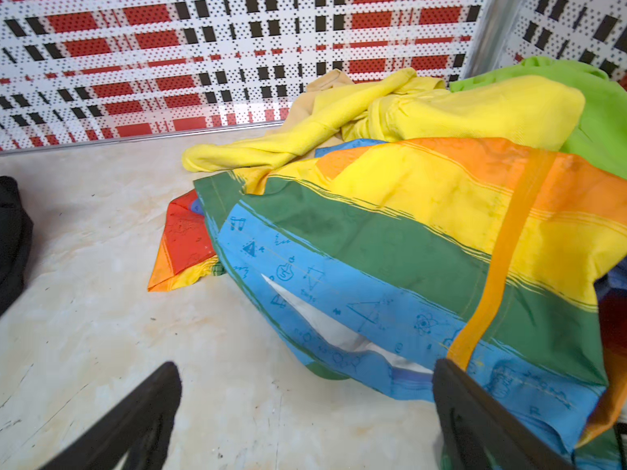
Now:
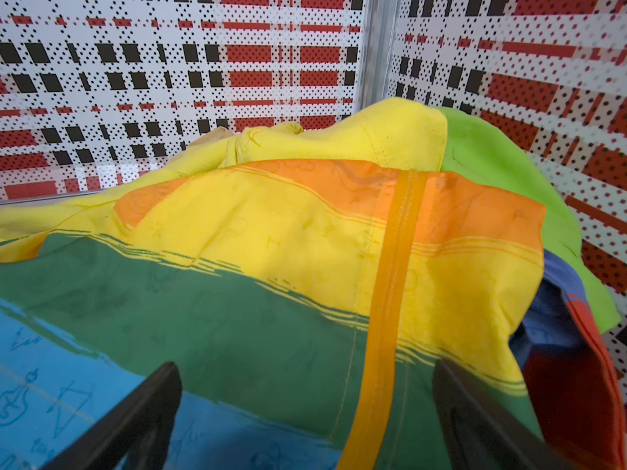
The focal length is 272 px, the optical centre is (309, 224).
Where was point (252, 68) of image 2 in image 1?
[374, 9]
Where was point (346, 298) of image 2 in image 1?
[478, 241]
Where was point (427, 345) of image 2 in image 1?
[528, 277]
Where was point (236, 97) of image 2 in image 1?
[354, 39]
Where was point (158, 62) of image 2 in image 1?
[291, 9]
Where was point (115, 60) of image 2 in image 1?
[257, 10]
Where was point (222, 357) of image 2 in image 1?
[401, 265]
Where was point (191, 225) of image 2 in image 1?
[373, 183]
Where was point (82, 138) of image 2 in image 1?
[226, 81]
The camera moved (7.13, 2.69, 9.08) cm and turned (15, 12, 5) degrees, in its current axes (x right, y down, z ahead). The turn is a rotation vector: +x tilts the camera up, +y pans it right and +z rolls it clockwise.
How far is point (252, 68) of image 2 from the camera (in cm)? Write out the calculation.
In image 1: (374, 9)
Lens distortion: small, but non-square pixels can throw off triangulation
Depth by eye ~ 43.3 cm
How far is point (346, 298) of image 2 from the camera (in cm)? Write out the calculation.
In image 1: (478, 241)
Lens distortion: small
Corrected for the turn = (478, 241) rotated by (-15, -12, -5) degrees = (416, 298)
Parallax in x = 416 - 346 = 70 px
Pixels from centre = 416 - 309 = 107 px
Depth = (focal length * move right - pixels from centre * move ahead) / parallax = (272 * 7.13 - 107 * 9.08) / 70 = (1939.36 - 971.56) / 70 = 967.8 / 70 = 13.8 cm
